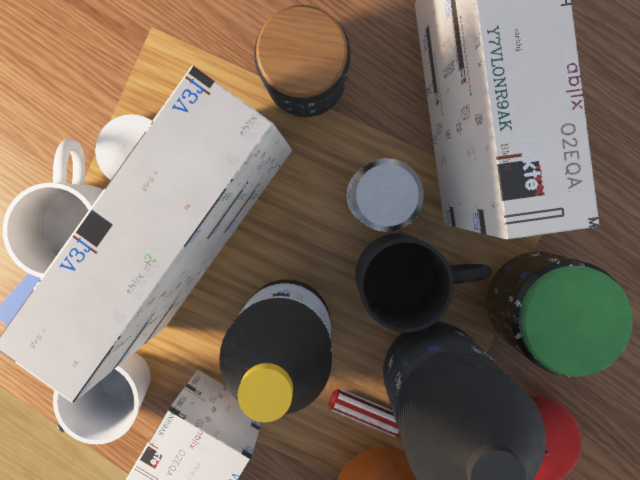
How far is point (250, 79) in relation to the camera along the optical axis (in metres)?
0.818

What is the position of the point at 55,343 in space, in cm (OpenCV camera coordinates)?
(-14.5, 5.7, 52.2)

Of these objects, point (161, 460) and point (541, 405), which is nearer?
point (161, 460)

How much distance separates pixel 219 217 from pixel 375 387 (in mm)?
294

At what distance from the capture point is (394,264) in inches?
32.29

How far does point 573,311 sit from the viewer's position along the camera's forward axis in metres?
0.686

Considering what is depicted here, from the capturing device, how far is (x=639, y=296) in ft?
2.707

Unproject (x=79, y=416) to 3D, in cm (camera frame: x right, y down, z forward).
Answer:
(-19.1, 14.0, 75.6)

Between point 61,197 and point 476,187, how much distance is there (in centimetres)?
38.0

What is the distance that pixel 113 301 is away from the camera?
1.708 feet

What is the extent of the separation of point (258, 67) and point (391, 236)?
186 mm

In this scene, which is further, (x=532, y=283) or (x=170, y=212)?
(x=532, y=283)

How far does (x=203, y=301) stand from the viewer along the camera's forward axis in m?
0.827

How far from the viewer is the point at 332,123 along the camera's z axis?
2.687 feet

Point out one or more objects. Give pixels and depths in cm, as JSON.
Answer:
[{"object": "box", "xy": [146, 237], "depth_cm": 51.9}, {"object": "mug", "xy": [49, 213], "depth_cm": 82.0}]

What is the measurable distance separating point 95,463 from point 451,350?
1.092 meters

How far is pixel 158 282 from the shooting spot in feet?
1.708

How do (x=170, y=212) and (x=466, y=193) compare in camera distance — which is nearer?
(x=170, y=212)
